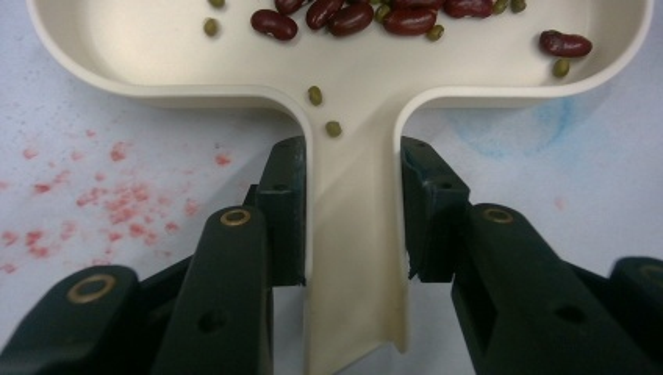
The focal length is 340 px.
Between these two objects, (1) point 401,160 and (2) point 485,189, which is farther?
(2) point 485,189

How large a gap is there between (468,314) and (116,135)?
0.110 m

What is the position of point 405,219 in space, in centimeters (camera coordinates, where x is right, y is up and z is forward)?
(1.8, -0.8, 8.1)

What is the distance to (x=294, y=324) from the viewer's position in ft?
0.322

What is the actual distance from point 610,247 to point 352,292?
0.298 feet

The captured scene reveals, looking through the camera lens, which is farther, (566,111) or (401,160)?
(566,111)

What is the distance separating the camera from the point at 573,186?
0.115m

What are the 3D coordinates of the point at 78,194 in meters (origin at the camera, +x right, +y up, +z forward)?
(-0.078, -0.002, 0.104)

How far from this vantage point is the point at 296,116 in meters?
0.087

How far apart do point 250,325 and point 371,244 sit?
0.198 feet

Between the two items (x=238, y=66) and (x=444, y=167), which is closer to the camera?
(x=444, y=167)

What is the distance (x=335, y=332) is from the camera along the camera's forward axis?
95 millimetres

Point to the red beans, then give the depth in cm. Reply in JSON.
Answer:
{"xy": [351, 16], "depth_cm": 10.0}

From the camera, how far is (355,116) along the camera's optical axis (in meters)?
0.103

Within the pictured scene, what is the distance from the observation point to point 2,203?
0.103m

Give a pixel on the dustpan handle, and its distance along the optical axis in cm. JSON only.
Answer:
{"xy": [357, 194], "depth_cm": 9.9}

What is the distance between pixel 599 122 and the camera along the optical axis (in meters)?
0.117

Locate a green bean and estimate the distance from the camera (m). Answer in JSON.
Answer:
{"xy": [315, 96], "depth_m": 0.101}

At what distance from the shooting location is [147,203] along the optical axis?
4.14 inches
